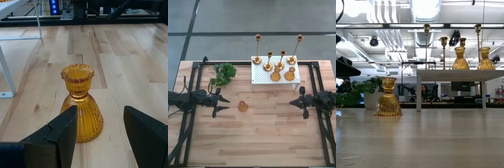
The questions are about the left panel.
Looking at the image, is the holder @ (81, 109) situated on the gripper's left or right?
left

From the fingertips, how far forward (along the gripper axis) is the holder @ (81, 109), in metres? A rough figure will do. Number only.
0.07

